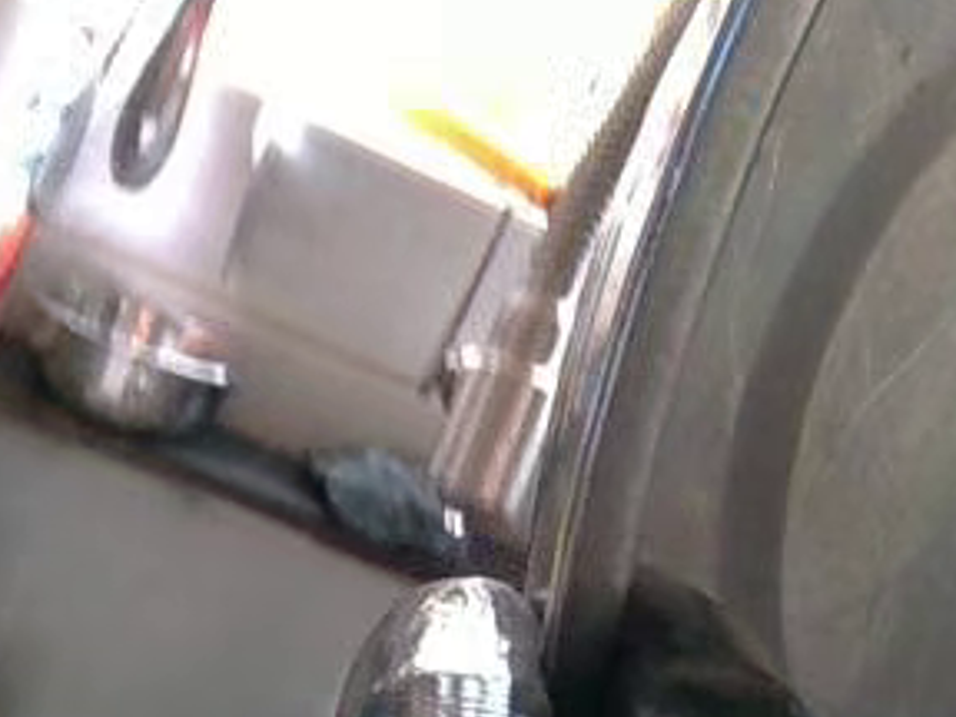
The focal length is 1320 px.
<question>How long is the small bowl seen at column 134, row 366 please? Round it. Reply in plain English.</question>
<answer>At its longest, the small bowl seen at column 134, row 366 measures roughly 8 centimetres.</answer>
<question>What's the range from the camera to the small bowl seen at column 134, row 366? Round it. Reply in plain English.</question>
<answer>The range from the camera to the small bowl seen at column 134, row 366 is 49 centimetres.</answer>
